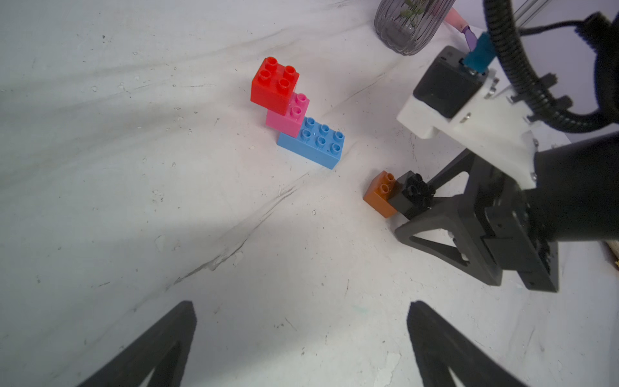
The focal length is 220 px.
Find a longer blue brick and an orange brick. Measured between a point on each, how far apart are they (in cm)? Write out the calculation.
Longer blue brick: pixel (319, 143), depth: about 20.9 cm
Orange brick: pixel (381, 186), depth: about 21.2 cm
Offset across the image: about 7.2 cm
Depth offset = 21.2 - 20.9 = 0.3 cm
Straight-line distance = sqrt(offset across the image^2 + depth offset^2) = sqrt(7.2^2 + 0.3^2) = 7.2 cm
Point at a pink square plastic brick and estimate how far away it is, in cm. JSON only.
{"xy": [287, 124], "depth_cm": 19.5}
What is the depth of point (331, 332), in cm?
16.9
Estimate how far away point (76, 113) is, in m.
0.174
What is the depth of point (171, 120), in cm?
19.7
